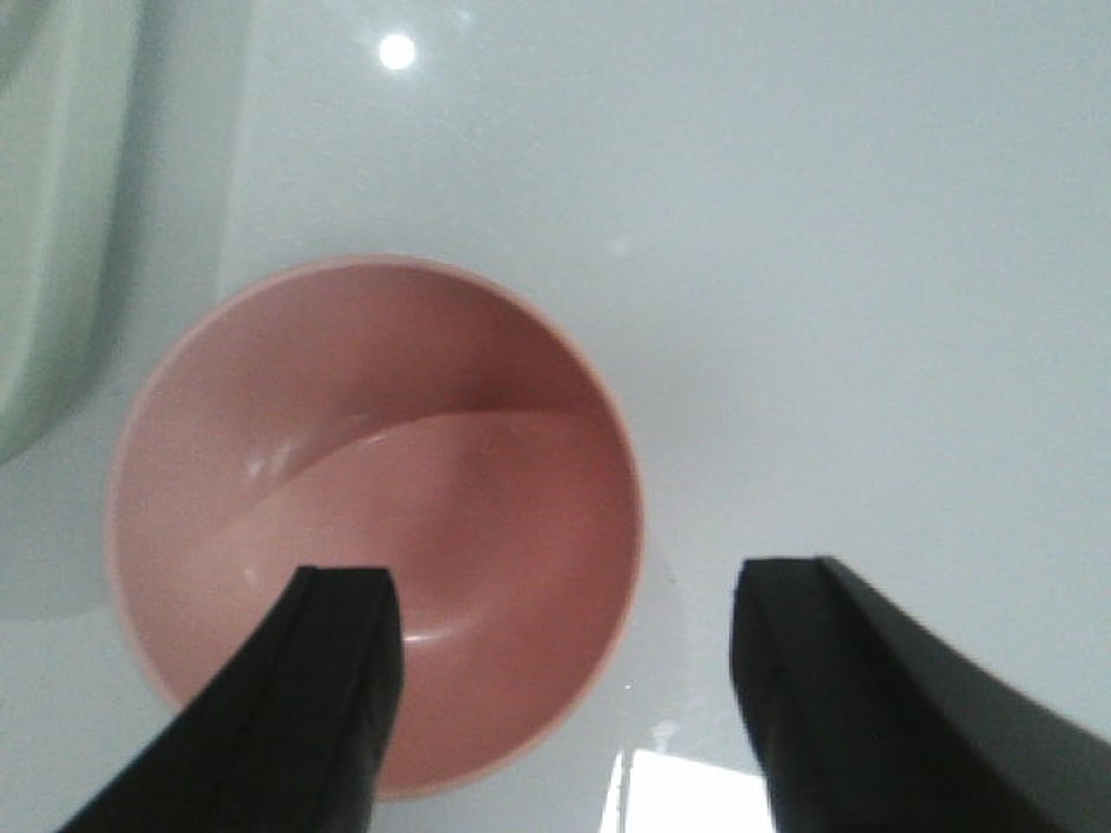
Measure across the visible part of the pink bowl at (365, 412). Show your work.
Actual size: about 13.3 cm
Opposite edges: (134, 404), (621, 620)
Size in pixels = sqrt((621 - 134)^2 + (620 - 404)^2) = 533 px
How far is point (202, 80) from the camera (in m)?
0.290
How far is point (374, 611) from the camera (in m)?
0.101
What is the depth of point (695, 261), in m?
0.277
